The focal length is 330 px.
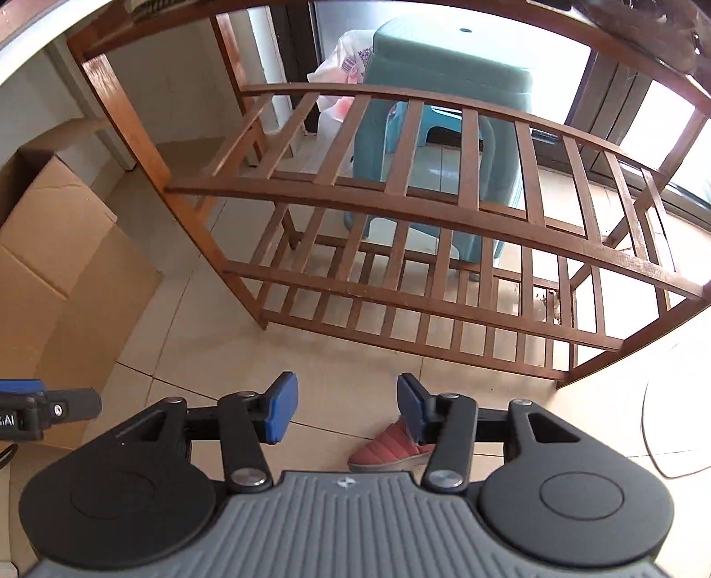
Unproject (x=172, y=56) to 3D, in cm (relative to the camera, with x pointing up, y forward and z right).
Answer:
(65.9, 68.2, -50.4)

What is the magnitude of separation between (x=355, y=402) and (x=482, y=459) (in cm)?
28.4

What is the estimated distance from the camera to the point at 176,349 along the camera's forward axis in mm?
740

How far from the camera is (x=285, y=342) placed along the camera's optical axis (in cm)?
73.3

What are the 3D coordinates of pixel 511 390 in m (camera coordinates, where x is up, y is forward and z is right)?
(-0.211, 0.644, 0.329)

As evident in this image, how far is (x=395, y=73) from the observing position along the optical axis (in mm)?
492

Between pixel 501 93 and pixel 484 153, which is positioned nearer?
pixel 501 93

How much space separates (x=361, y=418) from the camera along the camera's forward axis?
64.4cm

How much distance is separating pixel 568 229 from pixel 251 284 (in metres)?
0.706

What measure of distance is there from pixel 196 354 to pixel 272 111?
0.716 meters

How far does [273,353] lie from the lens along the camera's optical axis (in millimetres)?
723

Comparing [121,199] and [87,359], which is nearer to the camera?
[87,359]

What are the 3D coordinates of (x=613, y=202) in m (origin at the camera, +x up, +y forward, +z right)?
(0.297, 0.875, 0.869)

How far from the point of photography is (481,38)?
0.450 m

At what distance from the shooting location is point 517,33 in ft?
1.584

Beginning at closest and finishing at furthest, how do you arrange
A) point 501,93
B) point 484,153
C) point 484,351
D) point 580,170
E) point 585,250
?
point 585,250 → point 580,170 → point 501,93 → point 484,153 → point 484,351

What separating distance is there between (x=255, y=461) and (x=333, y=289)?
0.433 metres

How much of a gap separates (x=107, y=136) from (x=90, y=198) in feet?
2.351

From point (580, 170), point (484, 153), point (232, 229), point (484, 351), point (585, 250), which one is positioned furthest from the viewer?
point (232, 229)

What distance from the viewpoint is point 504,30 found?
0.486 metres

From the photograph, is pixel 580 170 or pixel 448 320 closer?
pixel 580 170

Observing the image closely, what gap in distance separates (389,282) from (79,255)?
0.585 metres

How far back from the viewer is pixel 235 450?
0.208 ft
